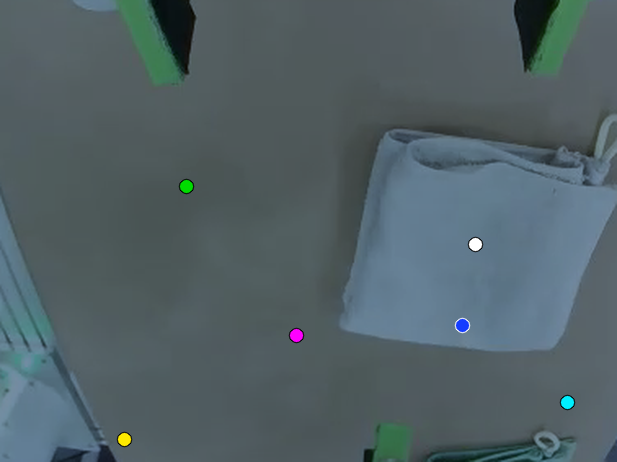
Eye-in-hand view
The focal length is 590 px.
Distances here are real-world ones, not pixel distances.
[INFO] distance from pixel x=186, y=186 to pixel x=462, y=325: 237mm
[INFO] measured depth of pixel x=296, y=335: 504mm
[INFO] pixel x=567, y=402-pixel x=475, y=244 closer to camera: Pixel x=475, y=244
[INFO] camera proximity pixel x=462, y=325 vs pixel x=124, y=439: Pixel x=462, y=325
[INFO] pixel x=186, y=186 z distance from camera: 416mm
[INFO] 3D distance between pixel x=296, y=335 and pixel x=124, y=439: 280mm
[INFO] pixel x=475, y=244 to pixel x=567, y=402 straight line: 269mm
